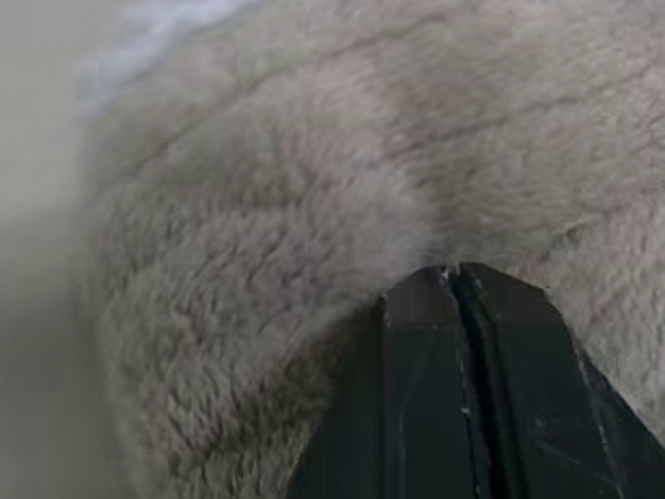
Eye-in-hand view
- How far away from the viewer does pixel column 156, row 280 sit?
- About 9.9 centimeters.
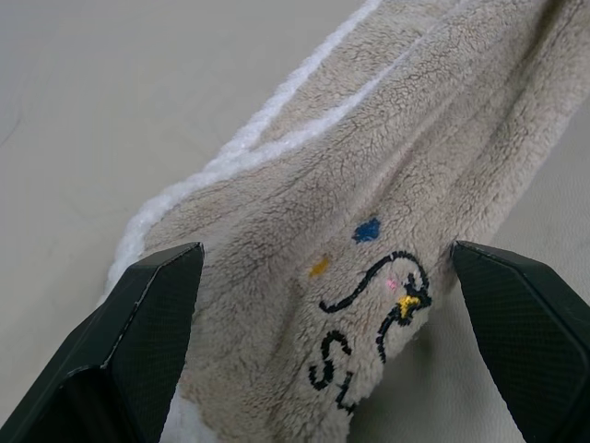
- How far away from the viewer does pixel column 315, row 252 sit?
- About 10.7 centimeters.
